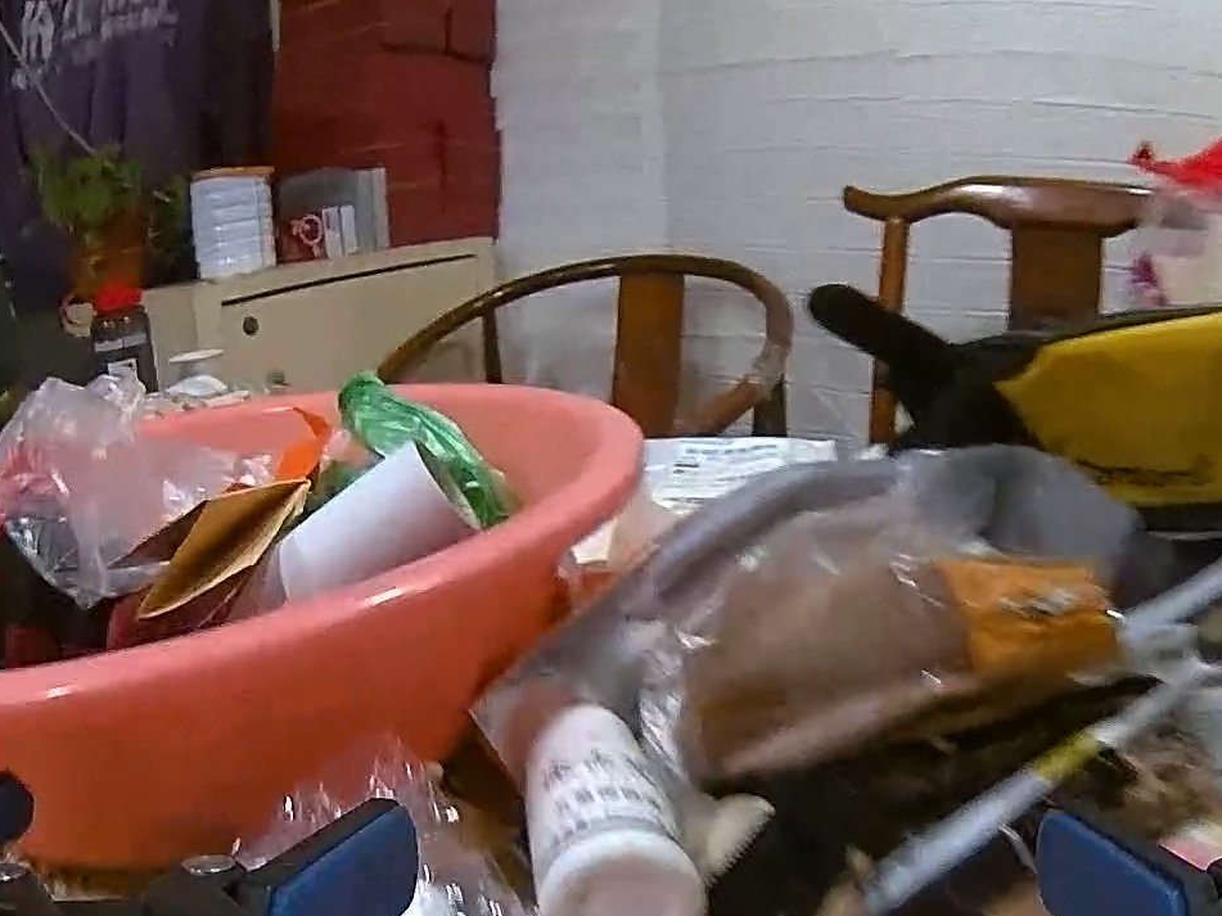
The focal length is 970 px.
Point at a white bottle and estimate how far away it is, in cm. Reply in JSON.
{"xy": [614, 881], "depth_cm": 20.6}
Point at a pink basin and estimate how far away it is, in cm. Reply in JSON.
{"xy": [150, 754], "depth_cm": 21.6}
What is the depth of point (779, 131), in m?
1.438
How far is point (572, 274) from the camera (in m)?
1.541
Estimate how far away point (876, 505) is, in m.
0.282
